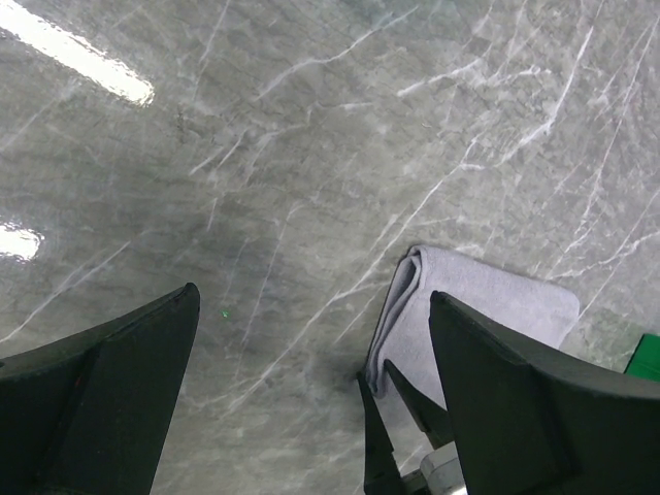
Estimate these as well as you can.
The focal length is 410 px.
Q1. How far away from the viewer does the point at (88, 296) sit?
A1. 21.4 centimetres

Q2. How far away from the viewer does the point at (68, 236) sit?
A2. 20.2 centimetres

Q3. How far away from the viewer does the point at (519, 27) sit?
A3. 31.6 centimetres

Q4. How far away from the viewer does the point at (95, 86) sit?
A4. 19.1 centimetres

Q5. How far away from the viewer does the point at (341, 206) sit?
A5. 27.8 centimetres

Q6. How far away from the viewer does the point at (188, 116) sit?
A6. 21.5 centimetres

